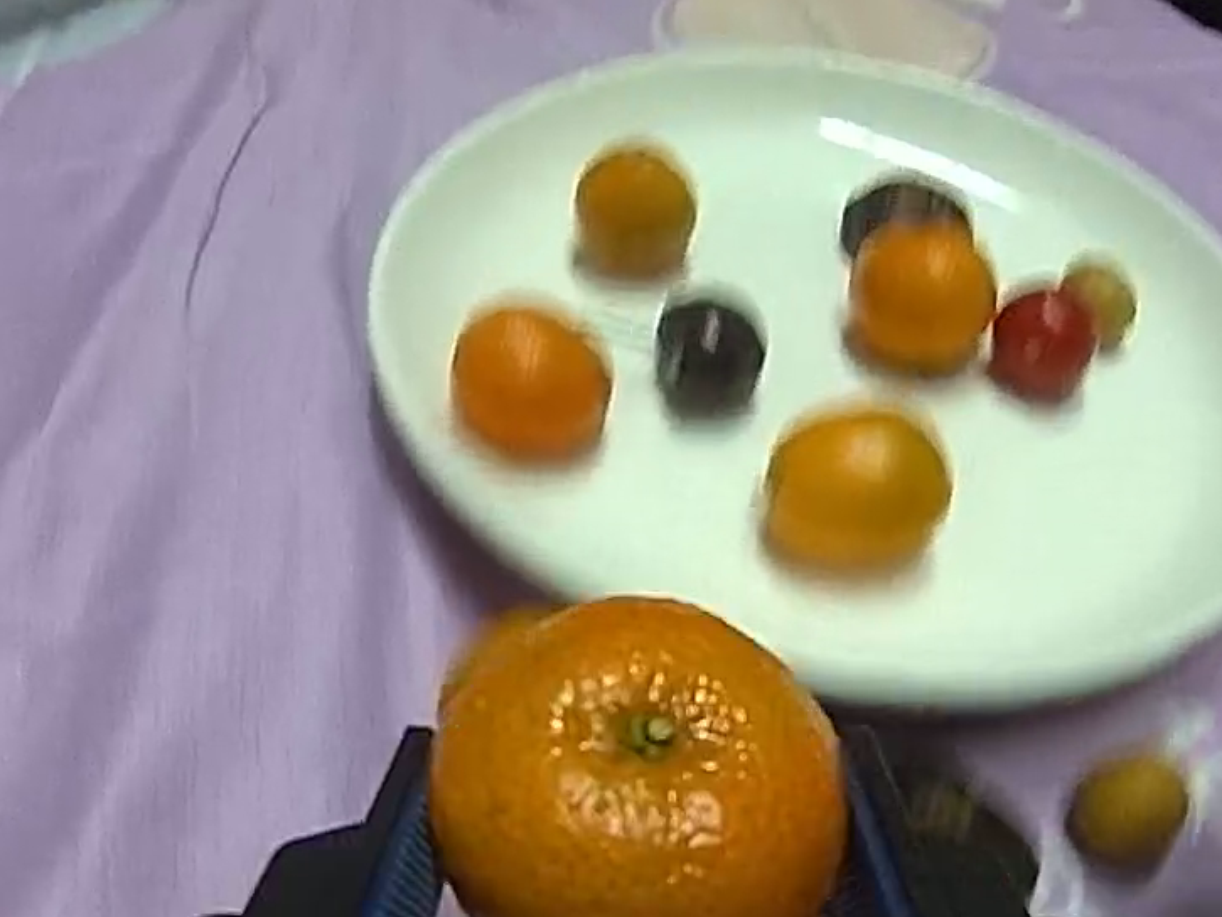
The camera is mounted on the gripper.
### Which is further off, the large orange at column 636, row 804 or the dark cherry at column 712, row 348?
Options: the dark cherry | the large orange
the dark cherry

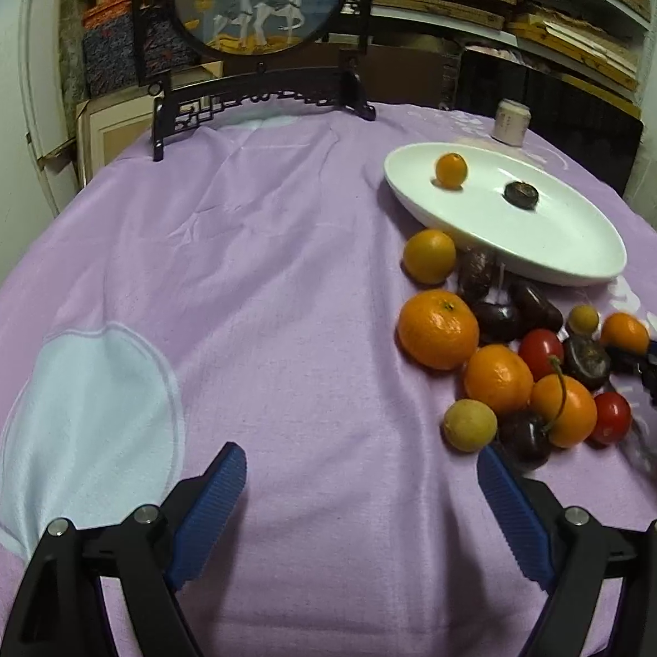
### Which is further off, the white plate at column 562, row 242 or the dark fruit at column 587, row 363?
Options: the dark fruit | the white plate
the white plate

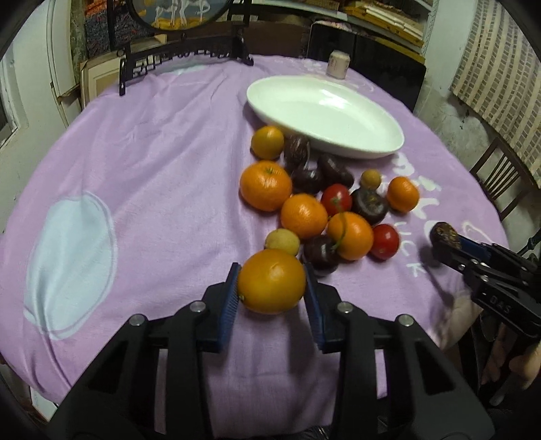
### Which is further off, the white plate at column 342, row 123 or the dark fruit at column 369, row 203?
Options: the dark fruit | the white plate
the white plate

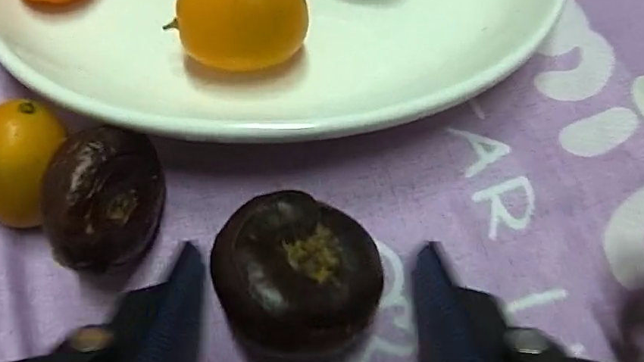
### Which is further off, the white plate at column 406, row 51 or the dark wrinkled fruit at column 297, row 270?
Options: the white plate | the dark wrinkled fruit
the white plate

